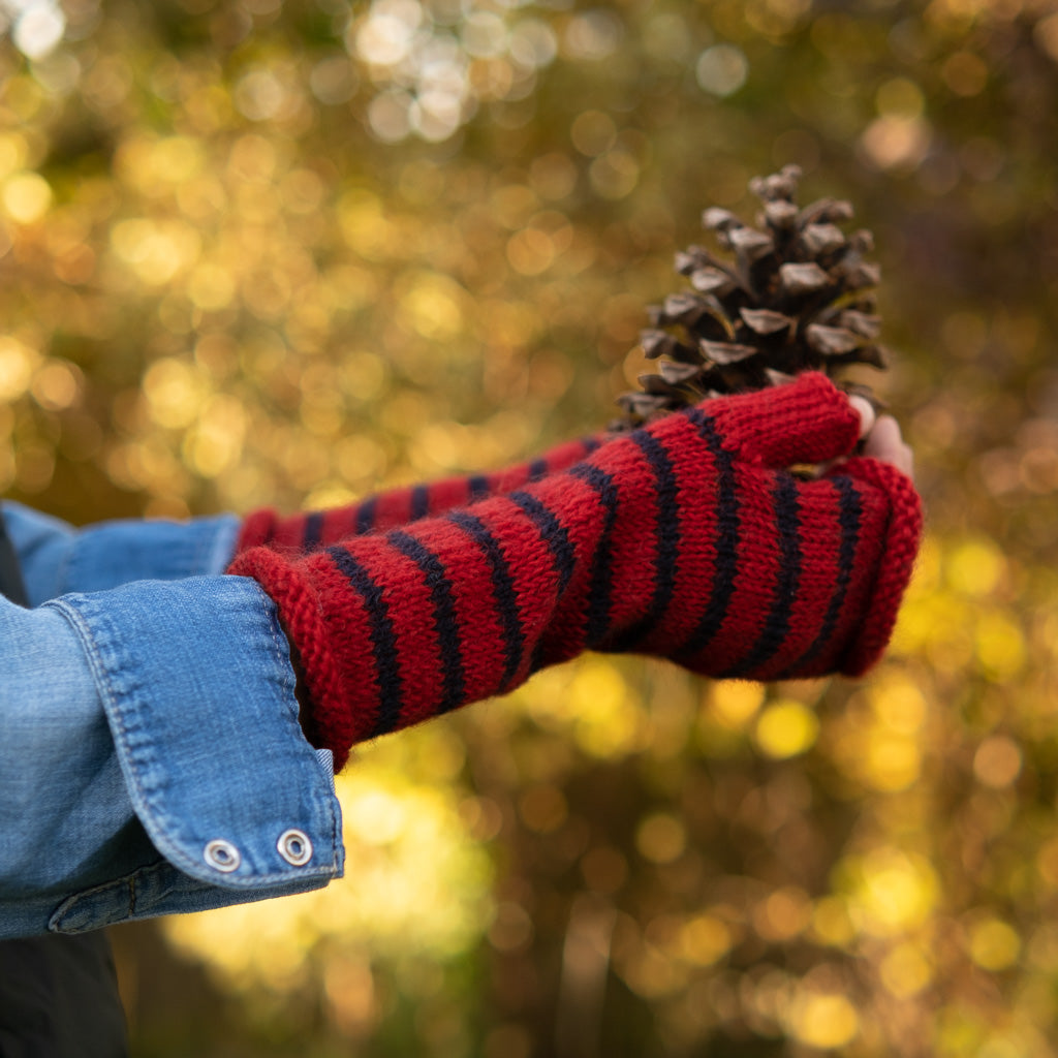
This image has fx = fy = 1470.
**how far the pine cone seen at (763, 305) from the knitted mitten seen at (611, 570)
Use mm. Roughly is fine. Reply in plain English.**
Best guess: 119 mm.

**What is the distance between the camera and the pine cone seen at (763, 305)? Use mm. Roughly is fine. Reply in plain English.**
Estimated at 532 mm.

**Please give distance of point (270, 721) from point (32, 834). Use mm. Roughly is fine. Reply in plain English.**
Straight line: 70 mm.

